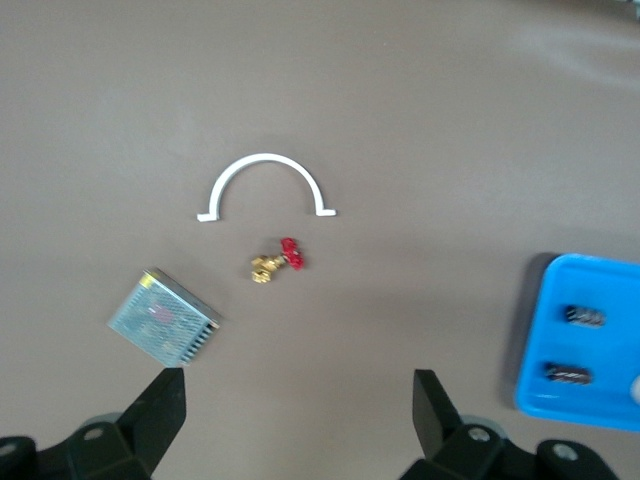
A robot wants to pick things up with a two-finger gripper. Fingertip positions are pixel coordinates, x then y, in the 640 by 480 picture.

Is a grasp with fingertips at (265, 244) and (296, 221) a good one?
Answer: No

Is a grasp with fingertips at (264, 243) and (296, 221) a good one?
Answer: No

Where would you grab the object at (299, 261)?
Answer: [[280, 257], [304, 246]]

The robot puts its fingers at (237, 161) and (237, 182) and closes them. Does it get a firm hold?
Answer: No

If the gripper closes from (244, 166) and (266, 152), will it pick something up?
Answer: No

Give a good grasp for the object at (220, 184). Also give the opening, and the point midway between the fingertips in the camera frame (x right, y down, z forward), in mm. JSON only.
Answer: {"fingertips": [[264, 147], [265, 168]], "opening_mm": 30, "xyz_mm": [-86, -127, 571]}

